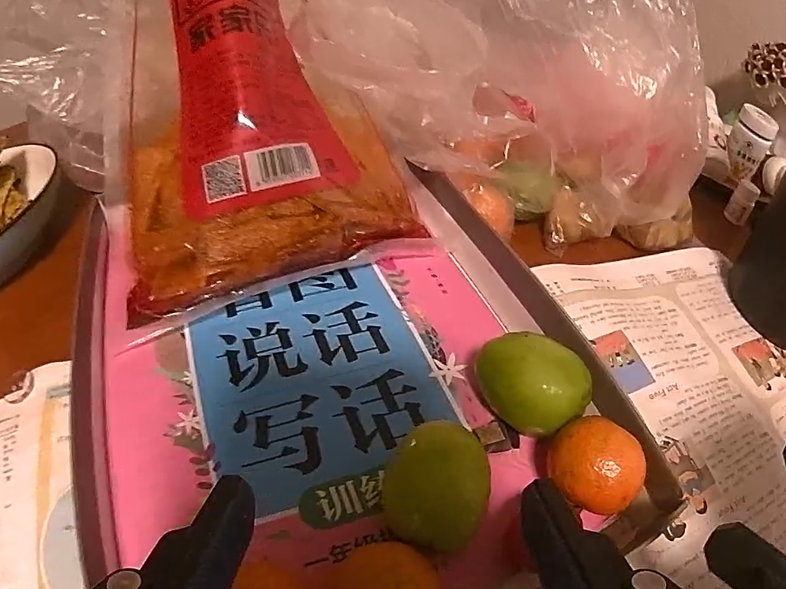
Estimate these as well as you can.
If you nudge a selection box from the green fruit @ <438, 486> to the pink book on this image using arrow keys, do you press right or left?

Left.

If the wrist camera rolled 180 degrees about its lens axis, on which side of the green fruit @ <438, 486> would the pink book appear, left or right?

Right.

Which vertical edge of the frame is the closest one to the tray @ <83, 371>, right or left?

Left.

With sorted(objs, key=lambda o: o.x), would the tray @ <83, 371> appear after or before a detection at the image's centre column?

Before.

